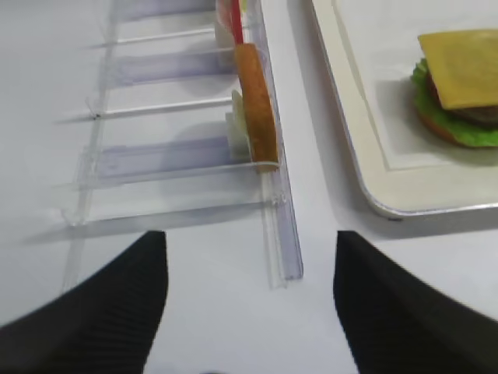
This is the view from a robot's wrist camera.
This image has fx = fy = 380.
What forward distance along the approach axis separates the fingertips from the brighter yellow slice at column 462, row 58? 0.226 meters
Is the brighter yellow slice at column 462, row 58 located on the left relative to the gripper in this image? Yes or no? No
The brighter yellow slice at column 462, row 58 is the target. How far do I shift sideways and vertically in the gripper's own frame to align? Right by 0.177 meters, then up by 0.040 meters
